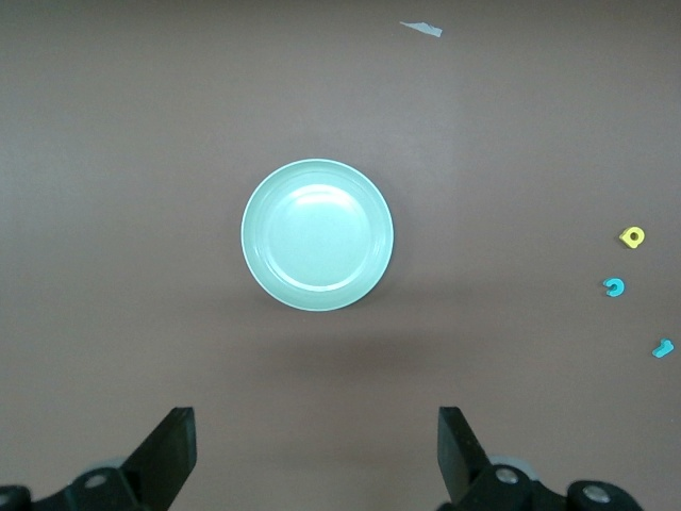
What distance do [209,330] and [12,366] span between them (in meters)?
0.303

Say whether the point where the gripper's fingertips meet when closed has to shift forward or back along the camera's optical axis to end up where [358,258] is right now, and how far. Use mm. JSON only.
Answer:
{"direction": "forward", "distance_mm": 391}

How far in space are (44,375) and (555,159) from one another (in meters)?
0.782

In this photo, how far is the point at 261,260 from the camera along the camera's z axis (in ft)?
1.813

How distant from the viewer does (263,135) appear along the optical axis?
548 millimetres

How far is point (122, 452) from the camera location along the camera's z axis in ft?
2.002

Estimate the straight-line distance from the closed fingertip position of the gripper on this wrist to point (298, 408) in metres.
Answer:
0.454

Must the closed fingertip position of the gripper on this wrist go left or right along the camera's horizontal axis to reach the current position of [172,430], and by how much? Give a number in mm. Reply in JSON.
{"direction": "left", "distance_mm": 44}

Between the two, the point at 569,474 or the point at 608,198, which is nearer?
the point at 608,198

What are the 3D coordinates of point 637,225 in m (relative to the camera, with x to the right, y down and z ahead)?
(0.389, -0.046, 0.541)

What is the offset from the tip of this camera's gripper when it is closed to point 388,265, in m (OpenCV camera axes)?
(0.072, -0.055, 0.398)

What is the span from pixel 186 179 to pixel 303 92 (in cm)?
19.6

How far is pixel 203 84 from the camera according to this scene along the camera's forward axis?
0.543 metres

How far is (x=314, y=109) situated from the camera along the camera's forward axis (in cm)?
54.2

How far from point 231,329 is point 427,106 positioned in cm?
40.2

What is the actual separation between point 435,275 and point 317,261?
0.161 meters

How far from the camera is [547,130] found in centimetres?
53.2

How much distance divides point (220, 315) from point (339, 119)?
314 millimetres

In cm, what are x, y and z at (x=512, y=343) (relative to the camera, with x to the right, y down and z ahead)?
(23.2, 11.5, 56.6)

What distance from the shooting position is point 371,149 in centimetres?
54.5

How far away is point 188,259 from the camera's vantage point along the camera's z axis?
57.2 cm

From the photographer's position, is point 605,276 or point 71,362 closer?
point 605,276

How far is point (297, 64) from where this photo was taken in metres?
0.536

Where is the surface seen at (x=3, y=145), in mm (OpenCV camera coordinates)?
(-470, -159, 565)
